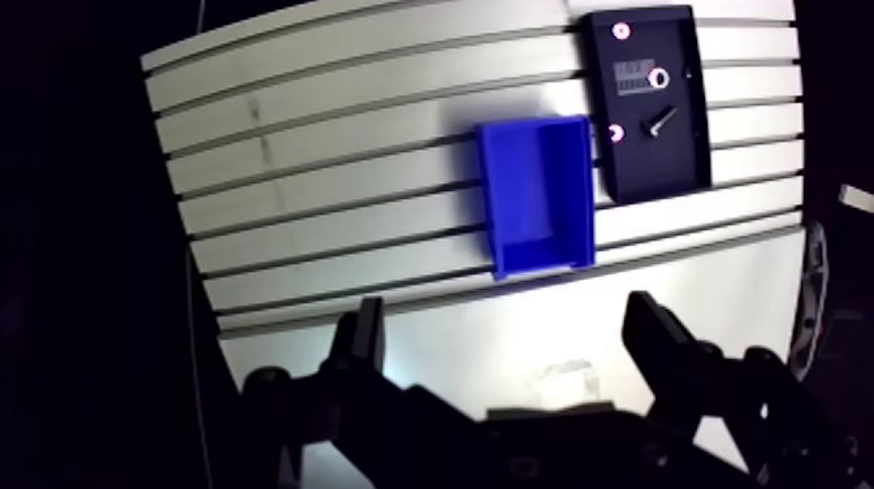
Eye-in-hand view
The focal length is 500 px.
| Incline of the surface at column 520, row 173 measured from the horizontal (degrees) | 2° |
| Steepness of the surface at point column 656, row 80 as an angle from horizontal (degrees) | 4° |
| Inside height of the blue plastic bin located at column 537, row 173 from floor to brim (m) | 0.07 m |
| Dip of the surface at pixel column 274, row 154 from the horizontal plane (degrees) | 0° |
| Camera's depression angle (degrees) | 73° |
